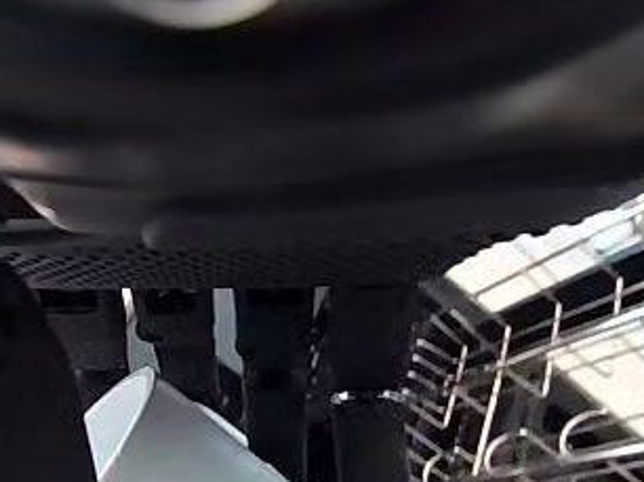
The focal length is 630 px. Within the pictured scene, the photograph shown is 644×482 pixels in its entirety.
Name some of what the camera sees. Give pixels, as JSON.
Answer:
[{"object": "rack", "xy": [636, 449]}]

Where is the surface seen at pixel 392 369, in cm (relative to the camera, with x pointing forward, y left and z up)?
(14.4, -1.6, -2.9)

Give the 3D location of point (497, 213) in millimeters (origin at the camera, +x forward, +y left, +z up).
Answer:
(74, -19, 3)

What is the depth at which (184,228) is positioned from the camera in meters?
0.065

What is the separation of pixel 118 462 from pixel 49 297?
0.035 m

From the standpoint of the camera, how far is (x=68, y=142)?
0.178 ft

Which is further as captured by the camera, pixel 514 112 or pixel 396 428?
pixel 396 428

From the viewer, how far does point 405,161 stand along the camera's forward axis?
6.4 centimetres

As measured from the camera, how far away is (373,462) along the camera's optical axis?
0.459 feet

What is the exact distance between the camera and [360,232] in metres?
0.073

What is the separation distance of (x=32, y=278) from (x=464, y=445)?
53.1cm

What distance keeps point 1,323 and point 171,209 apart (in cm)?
2.0

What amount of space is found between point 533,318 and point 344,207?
0.560 m

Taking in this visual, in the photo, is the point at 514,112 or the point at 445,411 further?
the point at 445,411

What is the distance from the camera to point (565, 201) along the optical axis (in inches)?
2.91

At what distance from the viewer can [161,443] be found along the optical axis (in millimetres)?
125

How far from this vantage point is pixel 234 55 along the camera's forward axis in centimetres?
5.2
